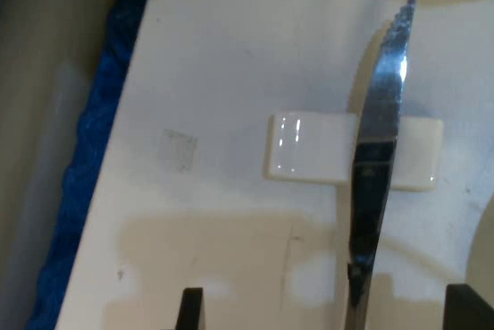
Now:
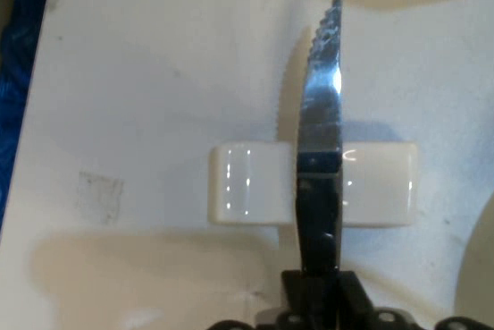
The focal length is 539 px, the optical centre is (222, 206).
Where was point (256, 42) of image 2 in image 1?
[316, 29]
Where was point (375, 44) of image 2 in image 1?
[418, 34]
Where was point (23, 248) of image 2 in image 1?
[116, 185]
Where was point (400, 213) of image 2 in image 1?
[423, 178]
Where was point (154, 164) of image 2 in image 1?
[223, 125]
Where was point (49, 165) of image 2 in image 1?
[141, 121]
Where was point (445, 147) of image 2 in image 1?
[471, 126]
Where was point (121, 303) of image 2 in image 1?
[187, 236]
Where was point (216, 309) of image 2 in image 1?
[263, 248]
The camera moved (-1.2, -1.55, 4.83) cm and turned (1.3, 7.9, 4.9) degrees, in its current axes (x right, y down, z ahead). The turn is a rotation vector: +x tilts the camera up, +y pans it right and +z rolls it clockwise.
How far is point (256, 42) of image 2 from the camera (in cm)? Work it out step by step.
Match in image 1: (316, 29)
Lens distortion: small
Corrected for the turn = (316, 29) rotated by (-1.3, -7.9, -4.9) degrees = (226, 40)
Parallax in x = 226 - 256 = -30 px
Pixels from centre = 226 - 222 = 4 px
Depth = (focal length * move right - pixels from centre * move ahead) / parallax = (539 * (-1.2) - 4 * 4.83) / (-30) = (-646.8 - 19.32) / (-30) = -666.12 / (-30) = 22.2 cm
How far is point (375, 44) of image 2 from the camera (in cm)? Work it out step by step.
Match in image 1: (418, 34)
Lens distortion: small
Corrected for the turn = (418, 34) rotated by (-1.3, -7.9, -4.9) degrees = (322, 41)
Parallax in x = 322 - 375 = -53 px
Pixels from centre = 322 - 222 = 100 px
Depth = (focal length * move right - pixels from centre * move ahead) / parallax = (539 * (-1.2) - 100 * 4.83) / (-53) = (-646.8 - 483) / (-53) = -1129.8 / (-53) = 21.3 cm
